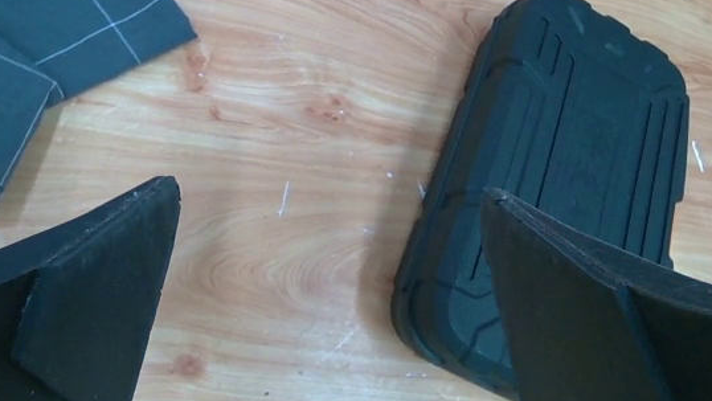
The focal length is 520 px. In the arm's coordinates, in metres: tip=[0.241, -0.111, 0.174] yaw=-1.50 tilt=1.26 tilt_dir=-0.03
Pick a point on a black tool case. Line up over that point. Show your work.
Black tool case: pixel (569, 121)
Where the gripper would land: (245, 262)
Offset right in the image ≈ 0.173 m
Offset up in the image ≈ 0.084 m
Image right, in the arm's axes = (cos(yaw), sin(yaw)) = (cos(-1.50), sin(-1.50)) = (0.071, -0.997)
Image up, in the arm's axes = (-sin(yaw), cos(yaw)) = (0.997, 0.071)
Move = offset right × image right + offset up × image up = 0.173 × (0.071, -0.997) + 0.084 × (0.997, 0.071) = (0.096, -0.167) m
New position = tip + move = (0.241, -0.111) + (0.096, -0.167) = (0.337, -0.278) m
Distance to move = √(0.096² + (-0.167)²) = 0.193 m
Lined up before the move (within 0.02 m)? 0.193 ≥ 0.02, so no
